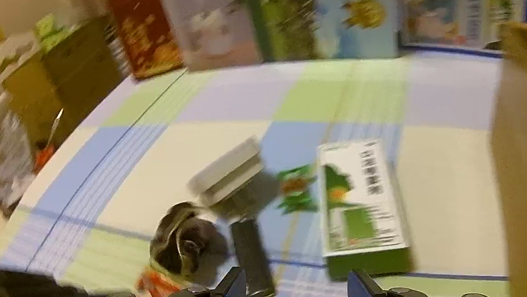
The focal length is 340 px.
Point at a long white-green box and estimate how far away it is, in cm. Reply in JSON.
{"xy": [363, 231], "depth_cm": 22.6}
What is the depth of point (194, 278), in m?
0.259
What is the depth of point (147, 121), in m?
0.452
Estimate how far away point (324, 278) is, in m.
0.244
